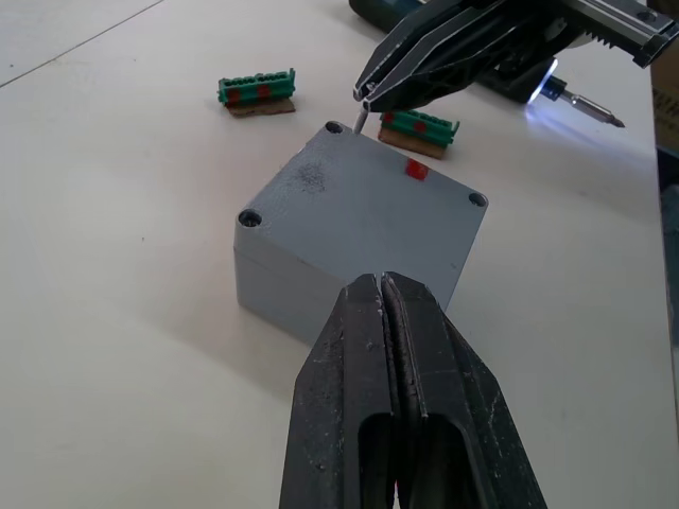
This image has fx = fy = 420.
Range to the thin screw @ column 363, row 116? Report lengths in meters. The range from the camera to the thin screw @ column 363, row 116 is 0.164 meters.
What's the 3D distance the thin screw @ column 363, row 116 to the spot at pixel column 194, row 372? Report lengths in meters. The distance of the thin screw @ column 363, row 116 from the spot at pixel column 194, row 372 is about 0.123 meters.
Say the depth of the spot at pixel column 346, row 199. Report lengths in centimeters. The estimated depth of the spot at pixel column 346, row 199 from the camera is 15.5 centimeters.
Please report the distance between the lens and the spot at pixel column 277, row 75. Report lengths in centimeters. In camera coordinates, the spot at pixel column 277, row 75 has a depth of 25.8 centimeters.
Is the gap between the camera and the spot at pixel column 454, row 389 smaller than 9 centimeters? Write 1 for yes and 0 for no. 1
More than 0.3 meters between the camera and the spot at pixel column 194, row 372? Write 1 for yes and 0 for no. 0
